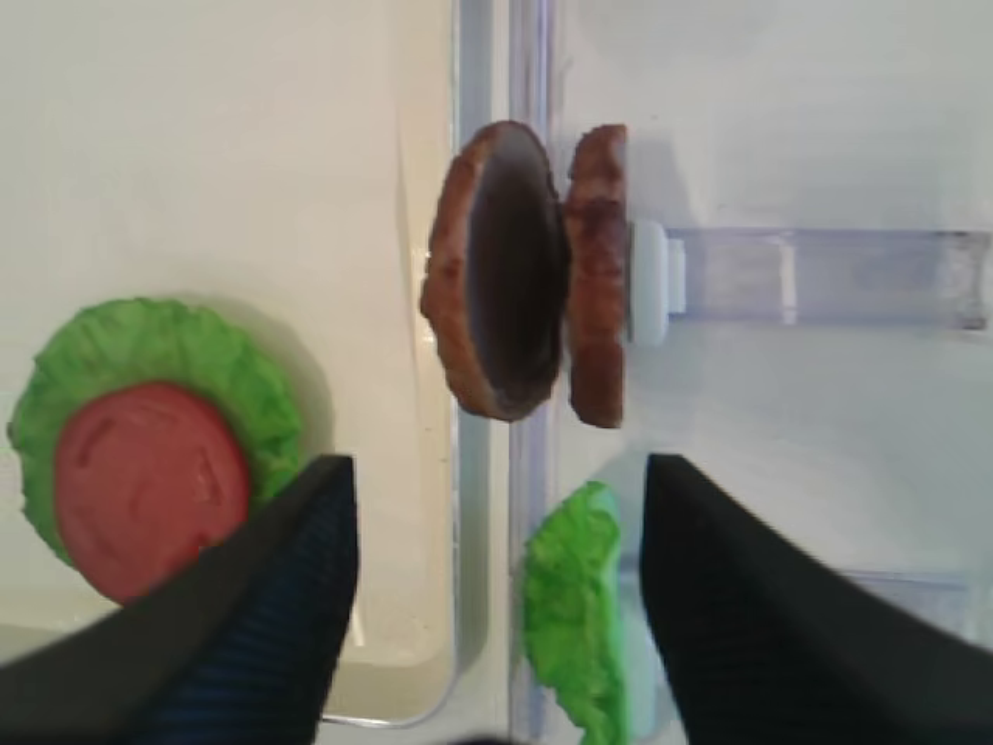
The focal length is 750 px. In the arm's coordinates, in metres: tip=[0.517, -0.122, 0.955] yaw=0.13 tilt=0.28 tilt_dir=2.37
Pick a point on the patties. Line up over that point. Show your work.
Patties: at (520, 295)
Spot straight below the gripper: (569, 357)
Gap right in the image ≈ -0.013 m
Gap up in the image ≈ 0.023 m
Image right, in the arm's axes = (cos(yaw), sin(yaw)) = (cos(0.13), sin(0.13)) = (0.992, 0.130)
Image up, in the arm's axes = (-sin(yaw), cos(yaw)) = (-0.130, 0.992)
Move = gap right × image right + gap up × image up = -0.013 × (0.992, 0.130) + 0.023 × (-0.130, 0.992) = (-0.016, 0.021) m
Goal = tip + move = (0.517, -0.122) + (-0.016, 0.021) = (0.501, -0.101) m
Distance to move = √((-0.016)² + 0.021²) = 0.026 m
Lined up already (within 0.02 m)? 0.026 ≥ 0.02, so no
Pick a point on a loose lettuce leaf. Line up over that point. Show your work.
Loose lettuce leaf: at (574, 620)
Spot straight below the gripper: (569, 357)
Gap right in the image ≈ 0.004 m
Gap up in the image ≈ -0.102 m
Image right, in the arm's axes = (cos(yaw), sin(yaw)) = (cos(0.13), sin(0.13)) = (0.992, 0.130)
Image up, in the arm's axes = (-sin(yaw), cos(yaw)) = (-0.130, 0.992)
Move = gap right × image right + gap up × image up = 0.004 × (0.992, 0.130) + (-0.102) × (-0.130, 0.992) = (0.017, -0.101) m
Goal = tip + move = (0.517, -0.122) + (0.017, -0.101) = (0.534, -0.223) m
Distance to move = √(0.017² + (-0.101)²) = 0.102 m
Lined up already (within 0.02 m)? 0.102 ≥ 0.02, so no
